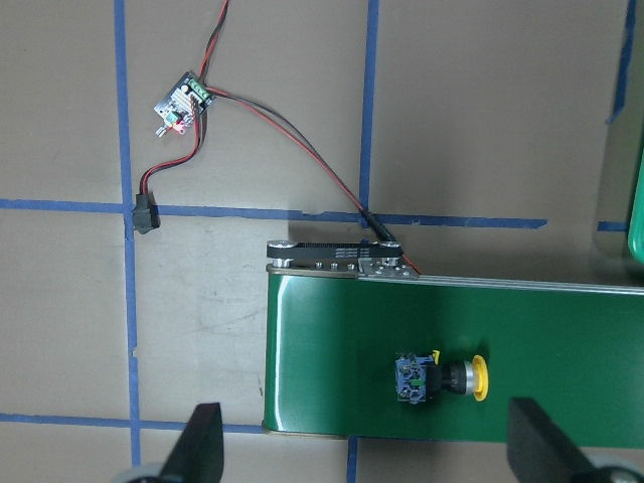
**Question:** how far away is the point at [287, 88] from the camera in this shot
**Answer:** 451 mm

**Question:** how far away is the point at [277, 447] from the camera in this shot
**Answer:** 519 mm

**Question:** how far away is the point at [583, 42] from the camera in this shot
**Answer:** 443 mm

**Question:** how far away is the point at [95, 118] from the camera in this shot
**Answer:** 458 mm

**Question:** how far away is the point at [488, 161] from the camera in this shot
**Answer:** 463 mm

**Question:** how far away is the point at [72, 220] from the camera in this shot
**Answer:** 476 mm

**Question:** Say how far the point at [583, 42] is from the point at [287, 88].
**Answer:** 285 mm

